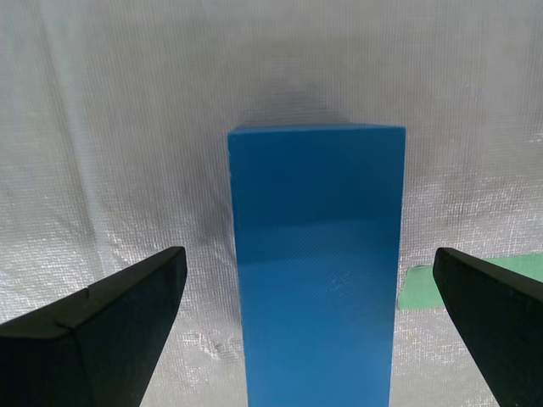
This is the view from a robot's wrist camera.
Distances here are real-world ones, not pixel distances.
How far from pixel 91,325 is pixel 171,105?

2.8 inches

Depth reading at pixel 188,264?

4.8 inches

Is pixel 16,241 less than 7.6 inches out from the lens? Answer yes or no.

Yes

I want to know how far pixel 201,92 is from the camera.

4.2 inches

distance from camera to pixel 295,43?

4.1 inches

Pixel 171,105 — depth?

4.2 inches

